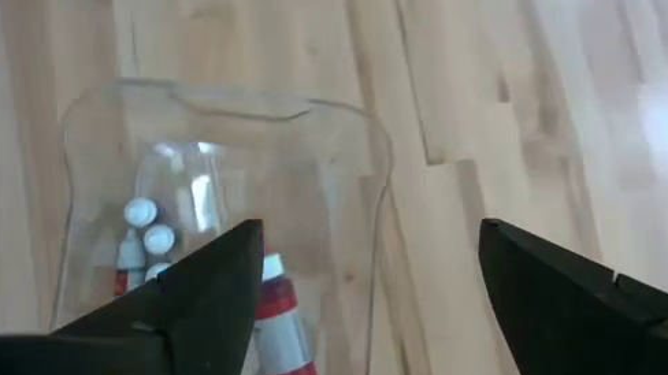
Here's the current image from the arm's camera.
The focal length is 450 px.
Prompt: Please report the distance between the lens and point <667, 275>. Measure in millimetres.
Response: Roughly 395 mm from the viewpoint.

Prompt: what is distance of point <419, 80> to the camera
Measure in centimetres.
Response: The depth is 36.7 cm.

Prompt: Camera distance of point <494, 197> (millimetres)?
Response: Point <494, 197> sits about 370 mm away.

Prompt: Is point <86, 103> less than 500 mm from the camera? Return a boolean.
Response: True

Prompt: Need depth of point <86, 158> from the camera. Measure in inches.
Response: Point <86, 158> sits about 12.4 in away.

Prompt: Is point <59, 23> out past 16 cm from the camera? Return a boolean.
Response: True

